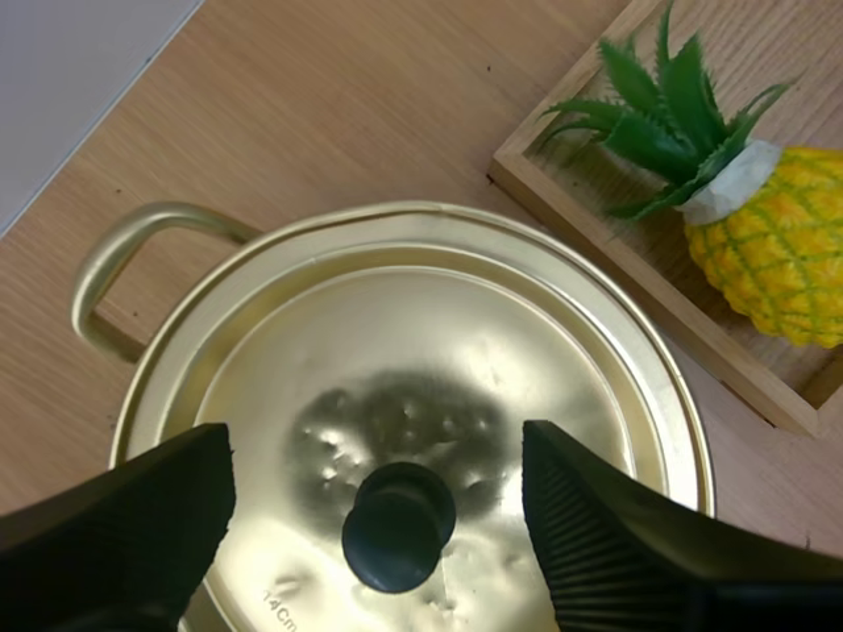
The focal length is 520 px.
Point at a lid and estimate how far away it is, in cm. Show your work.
Location: (366, 339)
Opposite edges: (121, 417), (697, 417)
Span in pixels = 697 - 121 = 576 px
Actual span ≈ 16.1 cm
Depth = focal length × actual span / span in pixels = 520 × 16.1 / 576 = 14.5 cm
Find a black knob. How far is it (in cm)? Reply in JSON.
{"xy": [399, 523], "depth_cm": 11.7}
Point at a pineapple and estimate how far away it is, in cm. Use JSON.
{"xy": [759, 204], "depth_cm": 15.6}
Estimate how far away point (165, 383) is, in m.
0.146
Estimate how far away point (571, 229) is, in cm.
19.7
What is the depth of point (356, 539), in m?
0.117
